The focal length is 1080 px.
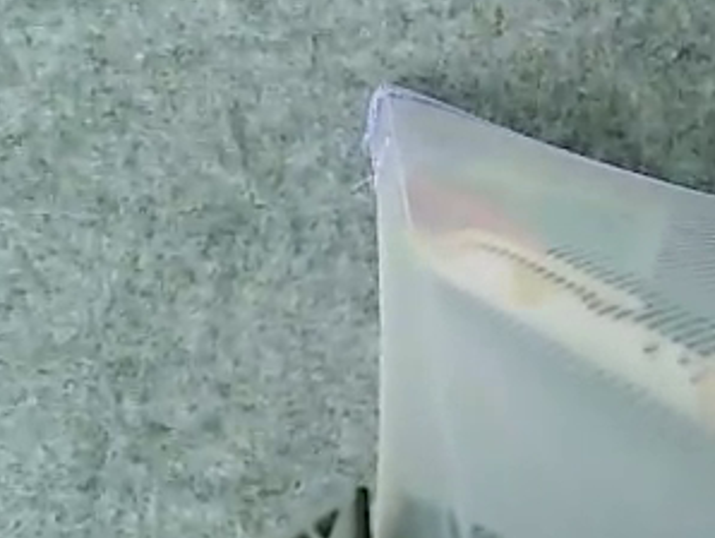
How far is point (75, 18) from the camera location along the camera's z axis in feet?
0.90

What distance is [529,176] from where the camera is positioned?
0.853 feet

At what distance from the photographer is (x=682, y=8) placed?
0.885 ft

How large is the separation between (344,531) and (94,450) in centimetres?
15.9

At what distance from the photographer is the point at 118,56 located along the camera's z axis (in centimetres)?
27.2

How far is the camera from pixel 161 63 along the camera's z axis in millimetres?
271

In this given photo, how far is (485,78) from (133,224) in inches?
3.67

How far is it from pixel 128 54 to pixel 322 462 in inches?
4.30

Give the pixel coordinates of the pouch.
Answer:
(706, 469)

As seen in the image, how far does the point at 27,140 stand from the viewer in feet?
0.89

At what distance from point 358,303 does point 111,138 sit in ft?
0.23

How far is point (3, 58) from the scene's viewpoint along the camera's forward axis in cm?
27.3

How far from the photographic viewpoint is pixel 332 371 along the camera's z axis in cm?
26.9

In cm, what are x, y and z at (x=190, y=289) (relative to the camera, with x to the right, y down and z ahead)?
(-4.1, 0.5, 27.0)

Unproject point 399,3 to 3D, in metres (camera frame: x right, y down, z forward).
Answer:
(0.011, -0.065, 0.271)
